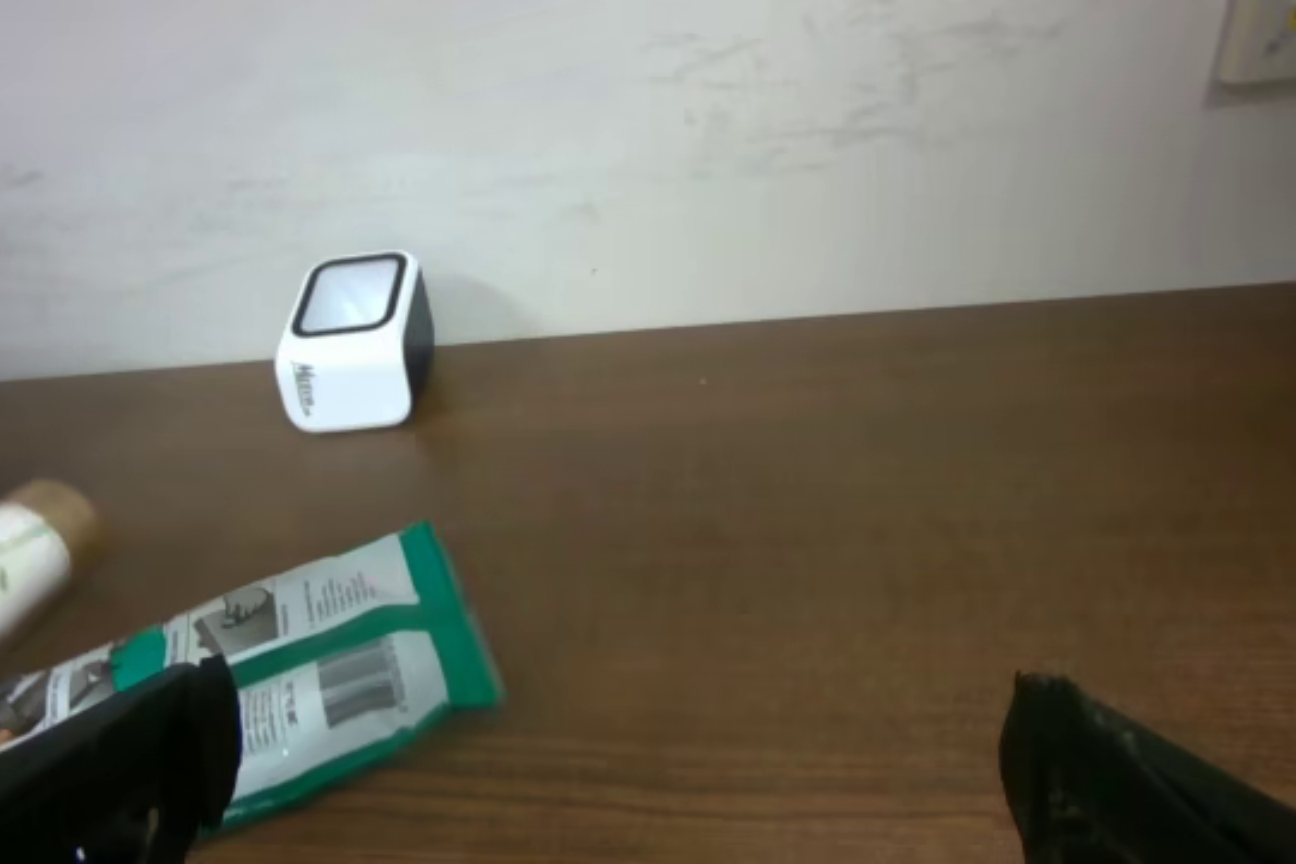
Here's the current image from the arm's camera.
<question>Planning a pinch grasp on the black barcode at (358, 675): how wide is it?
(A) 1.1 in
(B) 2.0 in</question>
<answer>(A)</answer>
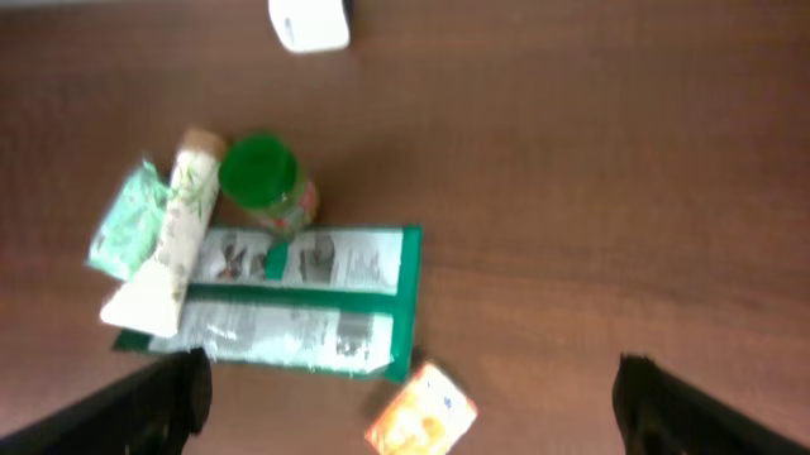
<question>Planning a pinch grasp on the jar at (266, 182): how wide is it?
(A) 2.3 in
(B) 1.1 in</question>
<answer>(A)</answer>
